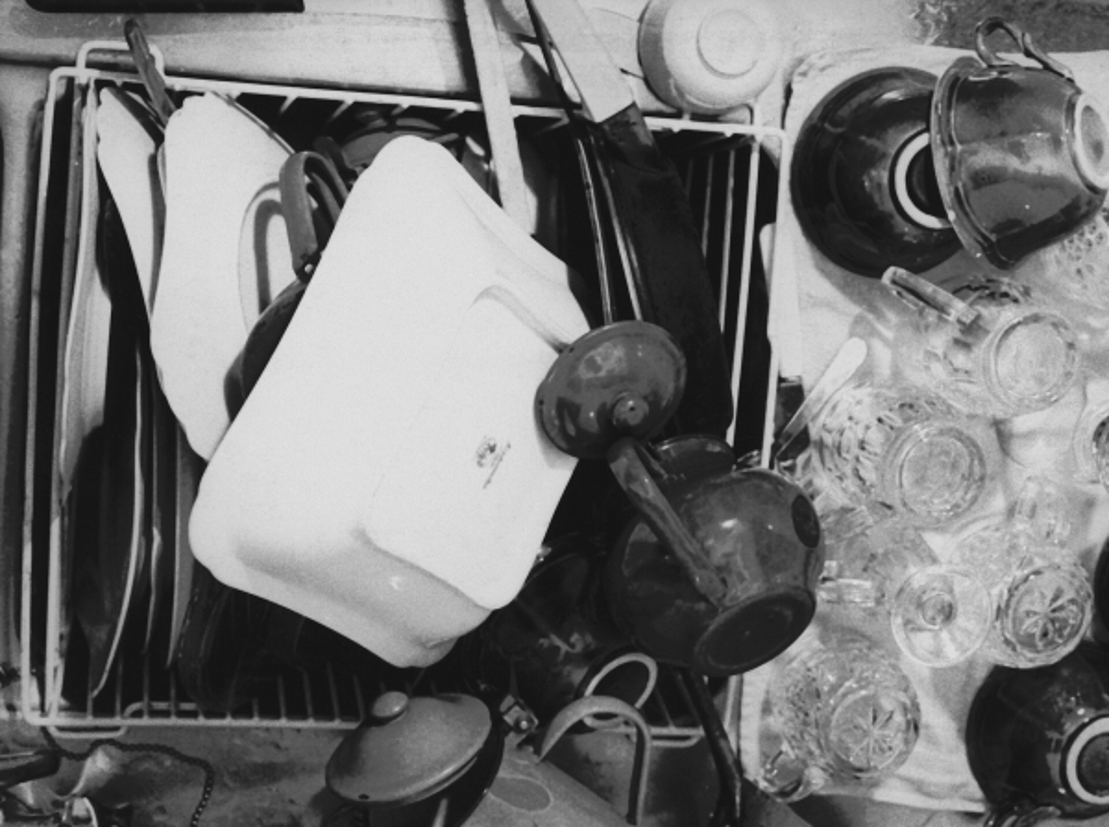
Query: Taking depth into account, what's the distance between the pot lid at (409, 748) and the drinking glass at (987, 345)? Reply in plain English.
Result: A straight line from the pot lid at (409, 748) to the drinking glass at (987, 345) would be 16.3 inches long.
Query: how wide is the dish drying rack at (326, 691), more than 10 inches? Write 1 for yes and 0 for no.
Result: 1
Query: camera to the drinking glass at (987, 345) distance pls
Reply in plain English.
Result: The camera is separated from the drinking glass at (987, 345) by 38.6 inches.
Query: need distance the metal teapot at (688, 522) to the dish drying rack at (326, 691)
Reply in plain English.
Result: The segment joining the metal teapot at (688, 522) and the dish drying rack at (326, 691) has a length of 10.7 inches.
